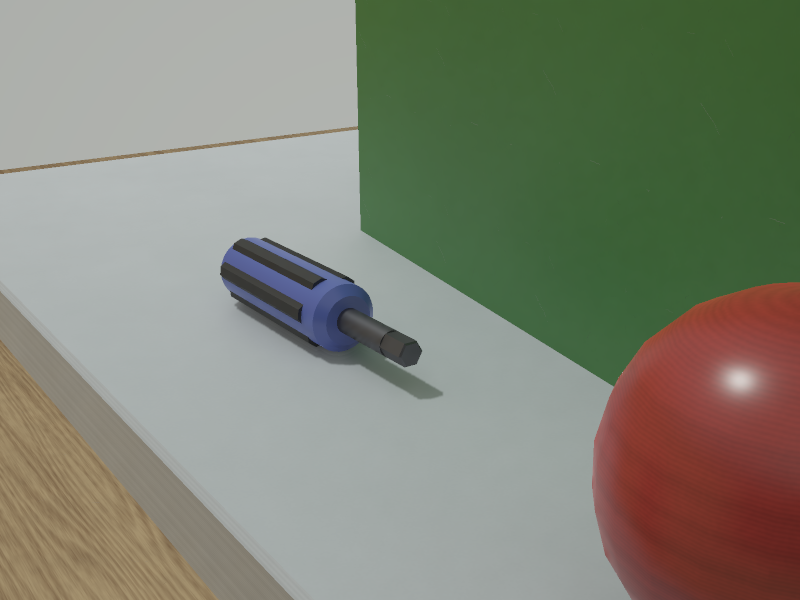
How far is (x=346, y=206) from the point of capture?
507 mm

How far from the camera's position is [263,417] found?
0.948 feet

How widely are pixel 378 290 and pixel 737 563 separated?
0.25m

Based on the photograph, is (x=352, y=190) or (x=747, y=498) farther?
(x=352, y=190)

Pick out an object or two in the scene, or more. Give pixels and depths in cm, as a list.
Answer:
- screwdriver (310, 300): 32.4 cm

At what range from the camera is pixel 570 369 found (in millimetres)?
318

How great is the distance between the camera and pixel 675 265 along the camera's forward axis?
0.893 feet

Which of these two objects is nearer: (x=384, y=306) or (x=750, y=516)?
(x=750, y=516)

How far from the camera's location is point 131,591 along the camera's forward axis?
1.60m

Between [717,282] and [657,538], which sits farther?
[717,282]

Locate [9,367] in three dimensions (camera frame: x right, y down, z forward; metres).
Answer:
(-0.891, 0.154, 2.434)

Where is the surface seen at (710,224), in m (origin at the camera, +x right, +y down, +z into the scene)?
(0.075, -0.018, 0.258)

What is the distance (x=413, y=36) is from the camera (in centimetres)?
39.1

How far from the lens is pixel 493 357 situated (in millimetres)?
327

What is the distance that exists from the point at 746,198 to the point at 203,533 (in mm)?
149

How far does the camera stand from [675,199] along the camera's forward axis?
26.8cm

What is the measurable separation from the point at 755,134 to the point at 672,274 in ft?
0.15

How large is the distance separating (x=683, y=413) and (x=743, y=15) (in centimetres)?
11.7
